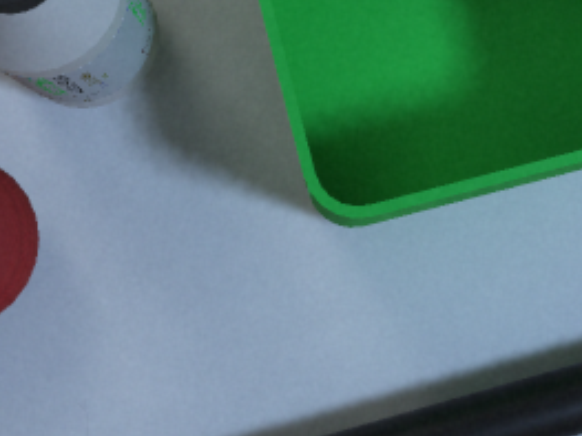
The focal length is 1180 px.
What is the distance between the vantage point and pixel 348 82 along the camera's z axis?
1.466 feet

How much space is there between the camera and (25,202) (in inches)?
16.48

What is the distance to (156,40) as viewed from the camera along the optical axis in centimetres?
44.6

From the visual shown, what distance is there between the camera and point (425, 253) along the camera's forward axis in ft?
1.463

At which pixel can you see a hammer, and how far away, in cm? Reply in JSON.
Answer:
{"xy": [514, 419], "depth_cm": 41.7}

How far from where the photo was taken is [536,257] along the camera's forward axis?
444 millimetres
